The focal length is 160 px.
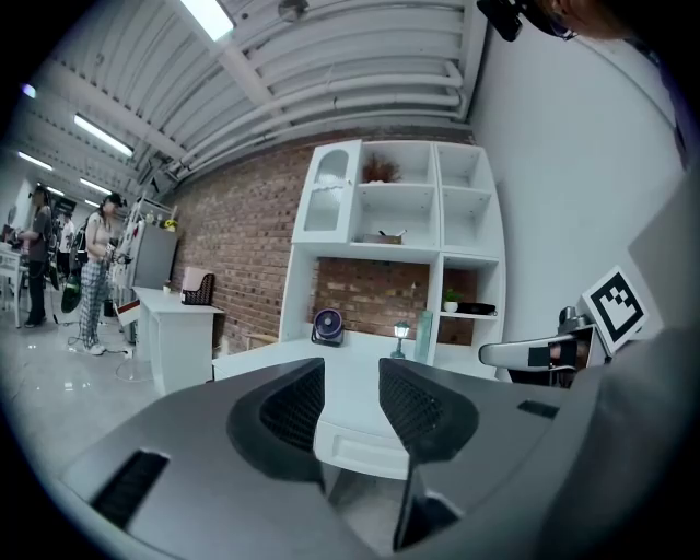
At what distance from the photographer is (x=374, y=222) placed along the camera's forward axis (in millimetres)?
979

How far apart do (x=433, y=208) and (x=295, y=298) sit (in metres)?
0.842

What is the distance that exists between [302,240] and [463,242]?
2.949 feet

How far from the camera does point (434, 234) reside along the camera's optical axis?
69.5cm

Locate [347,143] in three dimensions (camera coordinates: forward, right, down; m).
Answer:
(0.820, -0.029, -0.790)

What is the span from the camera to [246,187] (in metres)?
1.428

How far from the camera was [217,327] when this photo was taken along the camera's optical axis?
125.9cm

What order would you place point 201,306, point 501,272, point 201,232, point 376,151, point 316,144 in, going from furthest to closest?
point 201,232
point 316,144
point 201,306
point 376,151
point 501,272

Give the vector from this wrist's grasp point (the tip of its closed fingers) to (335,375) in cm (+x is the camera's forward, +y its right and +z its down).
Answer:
(40.9, -6.6, 28.5)

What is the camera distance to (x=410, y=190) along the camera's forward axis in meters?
0.744

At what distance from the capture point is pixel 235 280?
4.167 feet

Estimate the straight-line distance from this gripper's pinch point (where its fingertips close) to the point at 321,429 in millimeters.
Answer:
337

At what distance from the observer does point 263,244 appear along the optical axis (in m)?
1.247

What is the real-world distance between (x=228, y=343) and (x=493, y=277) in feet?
6.352

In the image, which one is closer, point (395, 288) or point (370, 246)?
point (370, 246)

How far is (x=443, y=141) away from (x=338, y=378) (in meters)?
1.742

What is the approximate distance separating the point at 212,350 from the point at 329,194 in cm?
168.9

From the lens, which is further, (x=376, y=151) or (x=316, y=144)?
(x=316, y=144)

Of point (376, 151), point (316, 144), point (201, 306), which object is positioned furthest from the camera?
point (316, 144)

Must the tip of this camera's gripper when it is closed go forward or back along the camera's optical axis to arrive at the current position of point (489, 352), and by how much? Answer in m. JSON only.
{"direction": "forward", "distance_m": 0.030}

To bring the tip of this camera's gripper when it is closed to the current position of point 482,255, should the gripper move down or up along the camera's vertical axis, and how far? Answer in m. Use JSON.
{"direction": "up", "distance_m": 0.150}

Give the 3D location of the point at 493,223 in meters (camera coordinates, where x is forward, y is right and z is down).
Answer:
(0.645, 0.694, -0.265)

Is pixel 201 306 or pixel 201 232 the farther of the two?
pixel 201 232

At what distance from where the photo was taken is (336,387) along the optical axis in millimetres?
444

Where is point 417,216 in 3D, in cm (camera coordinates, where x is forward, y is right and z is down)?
(92.5, 39.1, -37.1)

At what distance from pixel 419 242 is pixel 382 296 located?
0.387 metres

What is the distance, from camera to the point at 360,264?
103.1 cm
